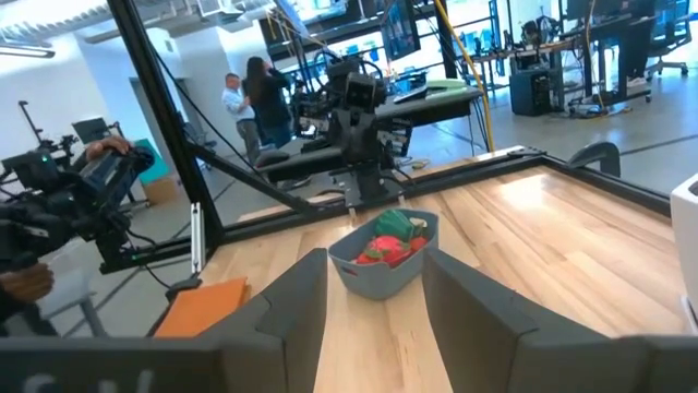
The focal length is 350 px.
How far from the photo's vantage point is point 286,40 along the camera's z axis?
4863 mm

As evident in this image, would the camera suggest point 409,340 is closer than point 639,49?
Yes

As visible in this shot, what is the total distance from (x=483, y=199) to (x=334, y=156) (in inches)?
22.88

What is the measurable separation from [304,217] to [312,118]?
0.251 meters

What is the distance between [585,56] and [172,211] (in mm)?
5062

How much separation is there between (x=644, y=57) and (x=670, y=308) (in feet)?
16.220

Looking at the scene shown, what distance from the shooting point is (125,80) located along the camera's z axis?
499.8cm

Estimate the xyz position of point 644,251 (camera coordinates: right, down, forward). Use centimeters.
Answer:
(34.8, 6.1, 41.0)

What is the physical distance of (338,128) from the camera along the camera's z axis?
0.562m

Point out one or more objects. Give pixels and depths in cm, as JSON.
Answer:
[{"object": "tupperware", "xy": [384, 265], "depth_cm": 43.0}]

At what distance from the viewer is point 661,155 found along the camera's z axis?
2.545 m

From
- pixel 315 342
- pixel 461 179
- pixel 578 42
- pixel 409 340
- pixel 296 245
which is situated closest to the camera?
pixel 315 342

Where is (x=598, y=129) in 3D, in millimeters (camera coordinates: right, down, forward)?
(2458, -683, 3424)

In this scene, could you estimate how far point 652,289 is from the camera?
0.353 m

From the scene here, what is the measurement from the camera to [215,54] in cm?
487.2

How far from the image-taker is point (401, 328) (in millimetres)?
395

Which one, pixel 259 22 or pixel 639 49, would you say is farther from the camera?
pixel 259 22

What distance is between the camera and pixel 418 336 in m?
0.376
